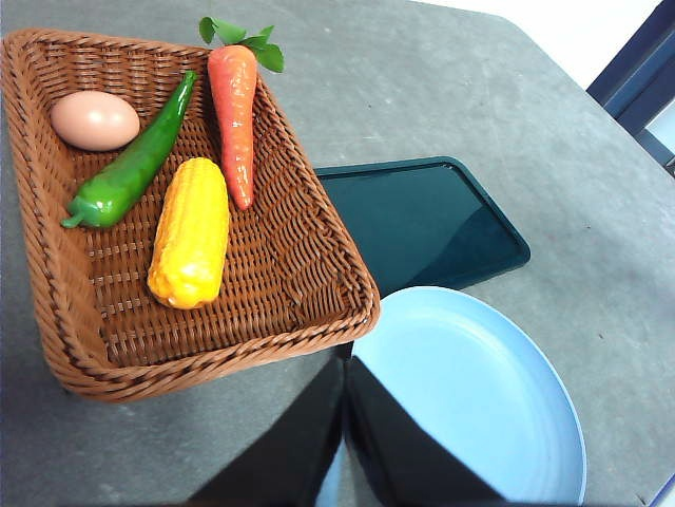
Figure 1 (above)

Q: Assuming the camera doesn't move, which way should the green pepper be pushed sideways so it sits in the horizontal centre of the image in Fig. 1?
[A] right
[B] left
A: [A] right
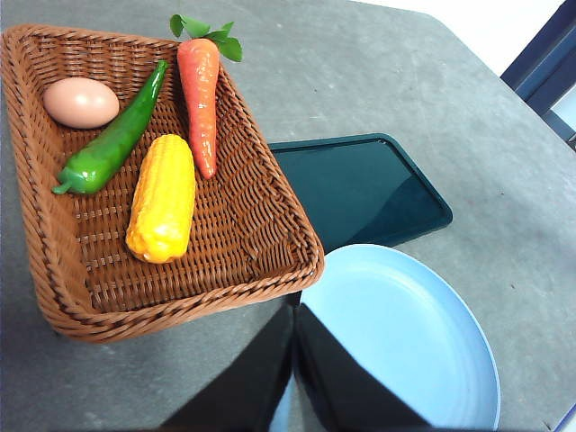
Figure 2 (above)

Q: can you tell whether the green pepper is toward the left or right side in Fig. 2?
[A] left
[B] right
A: [A] left
